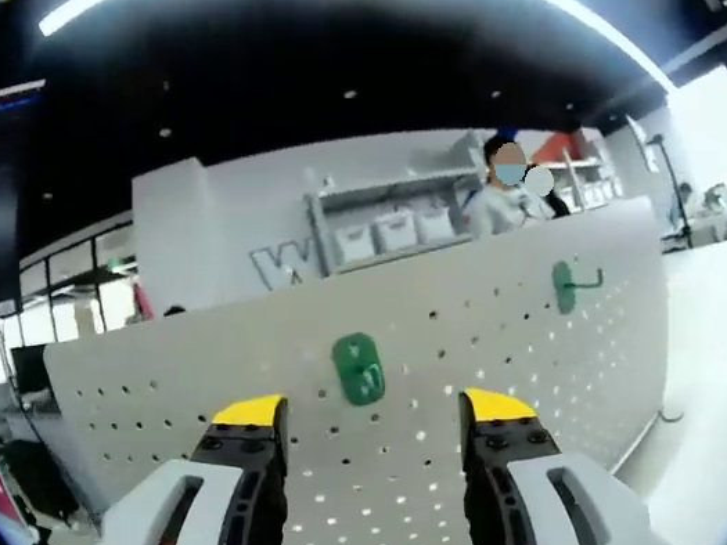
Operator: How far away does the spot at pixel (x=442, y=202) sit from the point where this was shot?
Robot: The range from the camera to the spot at pixel (x=442, y=202) is 2.89 meters.
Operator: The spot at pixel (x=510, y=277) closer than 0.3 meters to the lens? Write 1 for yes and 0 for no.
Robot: 1
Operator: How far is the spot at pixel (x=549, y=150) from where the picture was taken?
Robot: The distance from the camera to the spot at pixel (x=549, y=150) comes out to 3.17 meters.
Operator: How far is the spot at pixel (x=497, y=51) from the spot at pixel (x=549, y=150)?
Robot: The spot at pixel (x=549, y=150) lies at a distance from the spot at pixel (x=497, y=51) of about 1.90 meters.
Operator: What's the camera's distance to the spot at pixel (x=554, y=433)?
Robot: Seen from the camera, the spot at pixel (x=554, y=433) lies at a depth of 0.20 meters.
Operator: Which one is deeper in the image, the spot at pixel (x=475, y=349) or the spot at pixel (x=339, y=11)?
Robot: Comparing the spot at pixel (x=339, y=11) with the spot at pixel (x=475, y=349), the object at greater depth is the spot at pixel (x=339, y=11).
